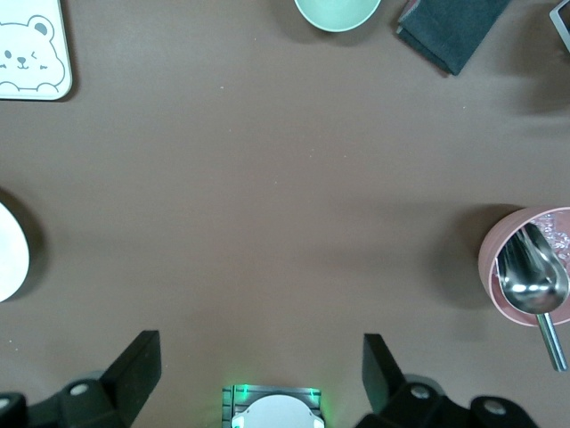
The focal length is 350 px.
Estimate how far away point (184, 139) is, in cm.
53.0
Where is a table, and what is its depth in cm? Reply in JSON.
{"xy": [257, 352], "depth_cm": 64.5}
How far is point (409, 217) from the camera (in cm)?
57.1
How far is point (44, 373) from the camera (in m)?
0.65
